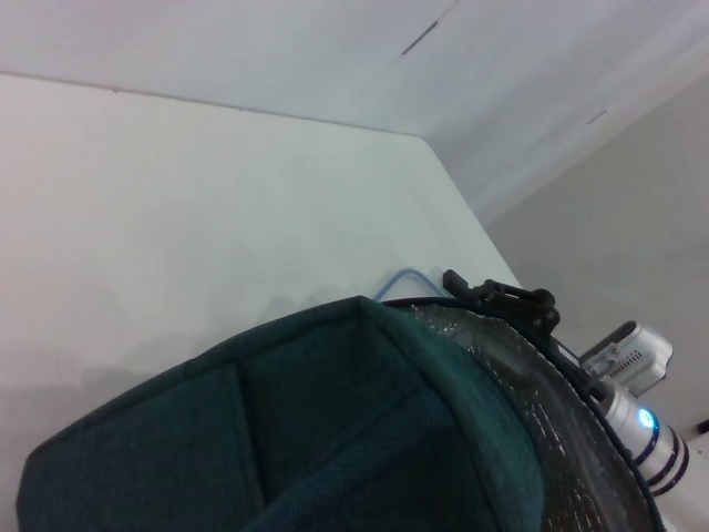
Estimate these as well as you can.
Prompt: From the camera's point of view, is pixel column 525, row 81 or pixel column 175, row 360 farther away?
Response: That's pixel column 525, row 81.

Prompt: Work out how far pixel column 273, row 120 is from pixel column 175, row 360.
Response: It comes to 28.4 centimetres.

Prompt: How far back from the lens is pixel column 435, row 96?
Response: Around 74.8 centimetres.

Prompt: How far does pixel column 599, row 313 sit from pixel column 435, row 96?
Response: Best guess: 87.0 centimetres.

